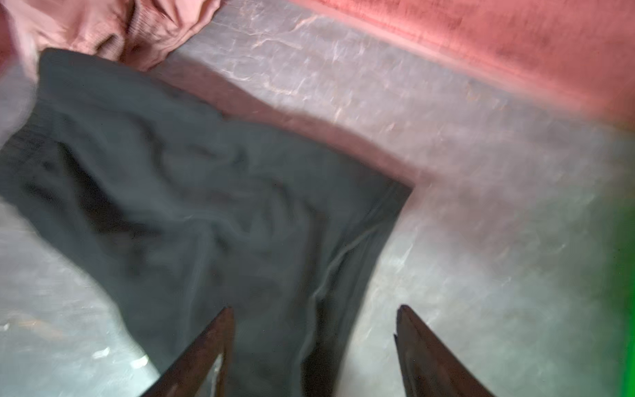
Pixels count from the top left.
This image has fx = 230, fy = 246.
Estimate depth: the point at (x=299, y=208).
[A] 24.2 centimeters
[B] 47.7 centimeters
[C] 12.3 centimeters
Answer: A
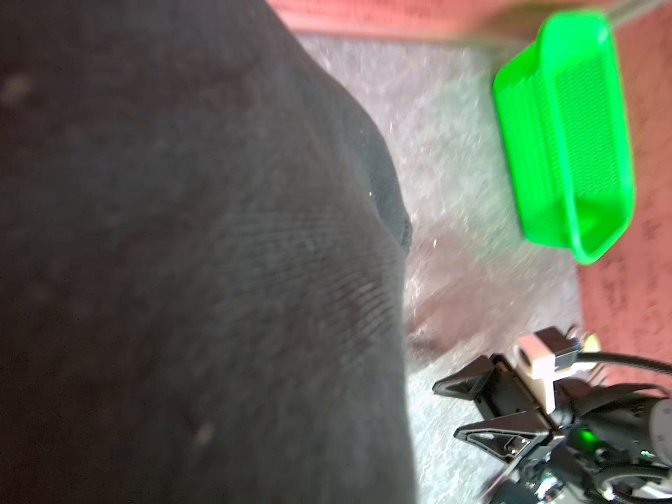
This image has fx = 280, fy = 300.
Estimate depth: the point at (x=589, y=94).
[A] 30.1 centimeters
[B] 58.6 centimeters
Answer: B
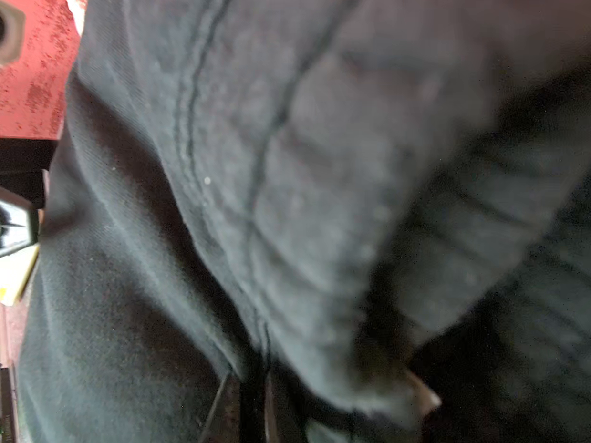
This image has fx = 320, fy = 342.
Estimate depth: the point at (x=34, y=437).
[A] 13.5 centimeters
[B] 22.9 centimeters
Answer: A
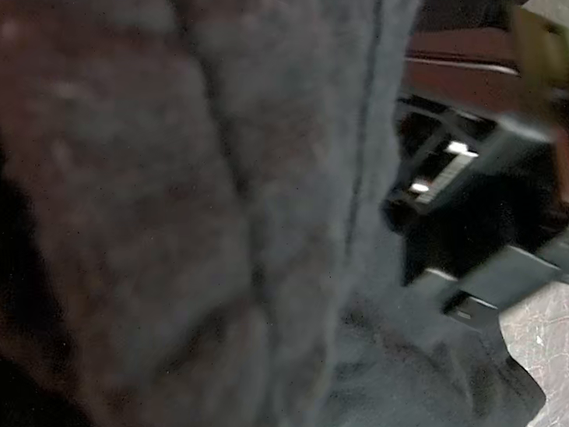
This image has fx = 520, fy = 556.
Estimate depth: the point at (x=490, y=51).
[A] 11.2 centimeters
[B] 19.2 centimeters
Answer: B
